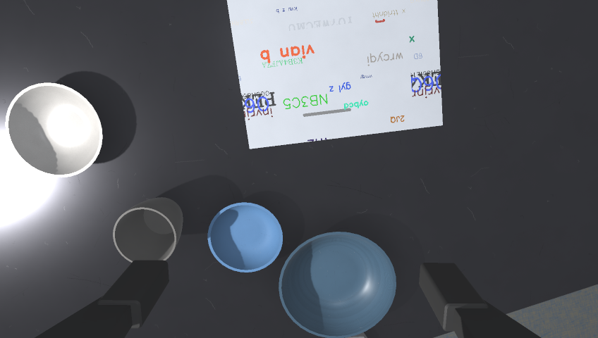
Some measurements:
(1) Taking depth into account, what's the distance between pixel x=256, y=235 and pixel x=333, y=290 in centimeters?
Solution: 11.3 centimeters
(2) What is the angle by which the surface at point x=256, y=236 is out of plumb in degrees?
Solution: 90 degrees
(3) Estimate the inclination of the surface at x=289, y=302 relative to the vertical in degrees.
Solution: 27 degrees
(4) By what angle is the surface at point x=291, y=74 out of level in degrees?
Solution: 0 degrees
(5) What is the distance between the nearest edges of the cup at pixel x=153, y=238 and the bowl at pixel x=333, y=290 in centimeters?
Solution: 11.2 centimeters
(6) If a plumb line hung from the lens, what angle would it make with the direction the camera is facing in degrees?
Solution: 14 degrees
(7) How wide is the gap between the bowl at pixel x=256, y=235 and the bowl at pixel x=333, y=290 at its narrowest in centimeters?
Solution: 1.2 centimeters
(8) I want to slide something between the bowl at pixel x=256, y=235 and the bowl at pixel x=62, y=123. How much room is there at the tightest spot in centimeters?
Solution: 13.3 centimeters
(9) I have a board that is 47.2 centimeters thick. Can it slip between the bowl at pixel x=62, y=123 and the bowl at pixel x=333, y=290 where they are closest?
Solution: no
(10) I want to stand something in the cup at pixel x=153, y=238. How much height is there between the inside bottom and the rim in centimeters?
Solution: 5.9 centimeters
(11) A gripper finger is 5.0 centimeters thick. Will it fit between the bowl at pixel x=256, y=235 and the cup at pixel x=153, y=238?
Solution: no
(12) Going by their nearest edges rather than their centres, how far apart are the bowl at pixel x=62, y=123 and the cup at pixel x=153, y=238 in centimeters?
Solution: 6.0 centimeters
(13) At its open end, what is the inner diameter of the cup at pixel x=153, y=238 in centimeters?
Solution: 5.8 centimeters
